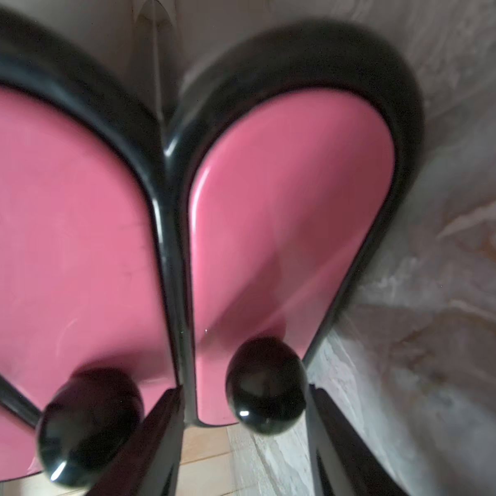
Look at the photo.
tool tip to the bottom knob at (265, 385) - 12 mm
